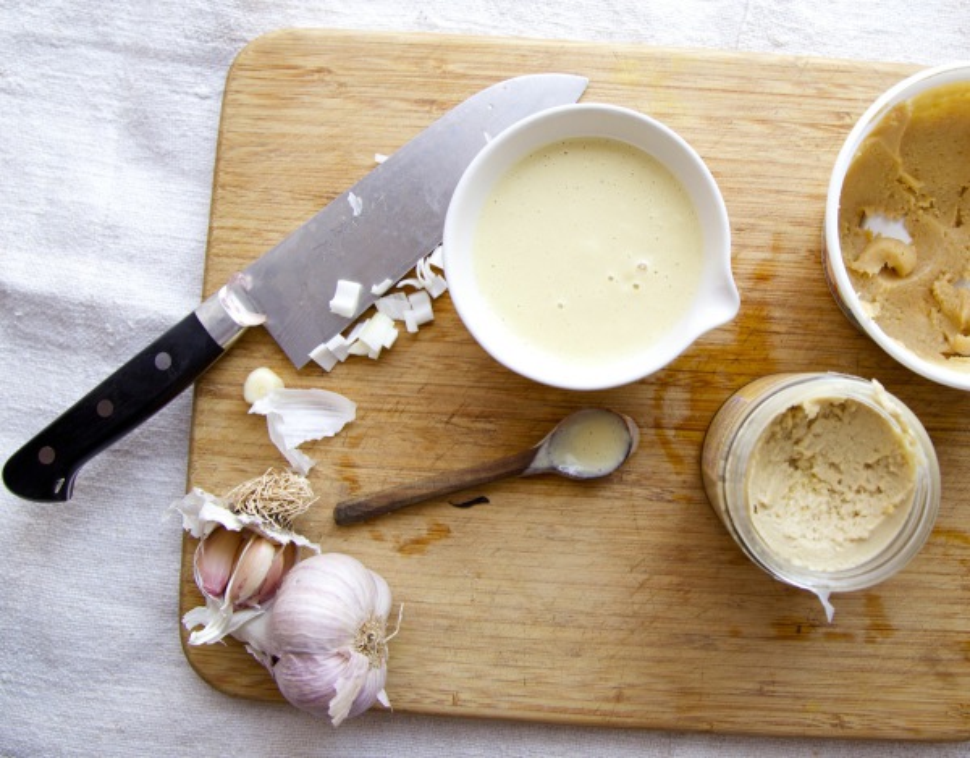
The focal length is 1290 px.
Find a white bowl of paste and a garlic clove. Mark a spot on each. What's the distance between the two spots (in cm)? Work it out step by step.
White bowl of paste: pixel (587, 246), depth ≈ 50.2 cm
Garlic clove: pixel (251, 571), depth ≈ 51.9 cm
Difference in the image plane ≈ 18.6 cm
Depth difference = 51.9 - 50.2 = 1.7 cm
Distance = sqrt(difference in the image plane^2 + depth difference^2) = sqrt(18.6^2 + 1.7^2) = 18.7 cm
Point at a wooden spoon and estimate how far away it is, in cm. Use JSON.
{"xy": [550, 456], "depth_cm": 53.1}
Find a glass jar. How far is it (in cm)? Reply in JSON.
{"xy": [741, 467], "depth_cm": 49.4}
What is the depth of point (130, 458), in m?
0.57
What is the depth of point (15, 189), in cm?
57.7
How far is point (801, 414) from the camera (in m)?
0.51
